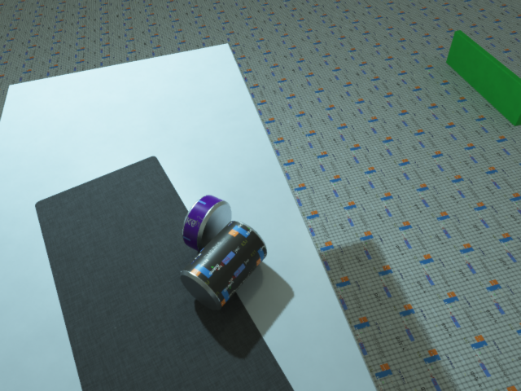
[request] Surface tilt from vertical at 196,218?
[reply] 61 degrees
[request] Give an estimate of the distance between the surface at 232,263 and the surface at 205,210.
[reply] 9 cm
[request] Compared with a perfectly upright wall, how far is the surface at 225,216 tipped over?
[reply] 0 degrees
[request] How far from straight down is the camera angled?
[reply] 42 degrees
